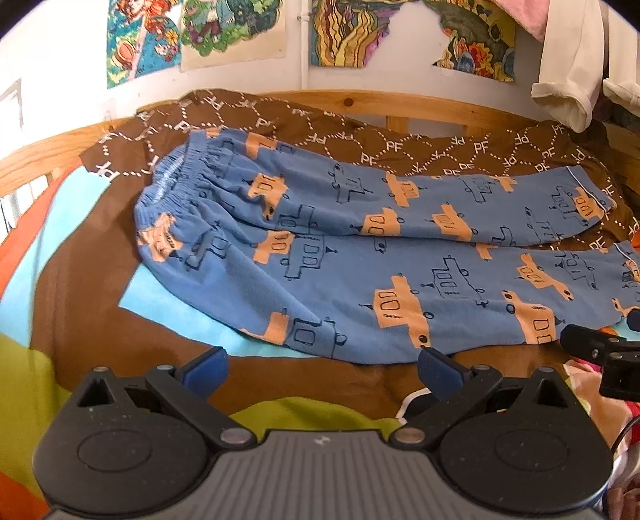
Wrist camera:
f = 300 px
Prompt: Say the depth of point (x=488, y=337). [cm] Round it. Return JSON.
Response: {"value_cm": 21}

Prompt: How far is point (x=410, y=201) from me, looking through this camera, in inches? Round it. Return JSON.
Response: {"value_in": 14}

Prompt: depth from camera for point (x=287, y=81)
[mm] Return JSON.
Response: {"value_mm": 567}

